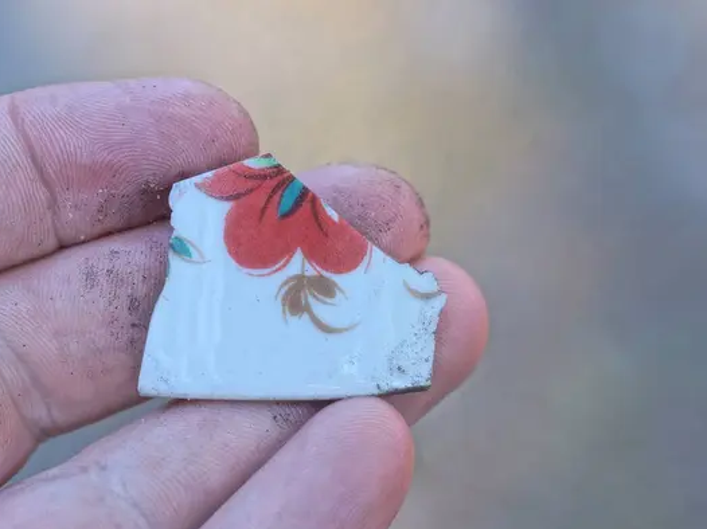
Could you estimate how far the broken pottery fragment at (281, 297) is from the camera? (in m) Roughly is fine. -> 0.17
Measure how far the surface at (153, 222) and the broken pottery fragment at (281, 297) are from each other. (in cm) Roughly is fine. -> 2
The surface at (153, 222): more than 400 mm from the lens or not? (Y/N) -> N.
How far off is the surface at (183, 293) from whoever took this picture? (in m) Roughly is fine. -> 0.16
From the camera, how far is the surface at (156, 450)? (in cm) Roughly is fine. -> 15
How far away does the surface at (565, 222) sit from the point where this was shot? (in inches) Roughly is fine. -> 9
